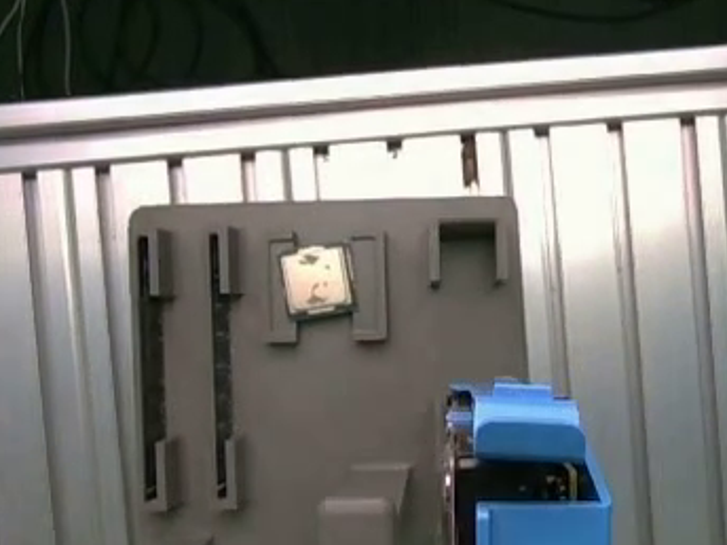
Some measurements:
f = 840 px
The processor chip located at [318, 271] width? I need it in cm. 4 cm
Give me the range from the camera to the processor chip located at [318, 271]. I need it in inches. 17 in
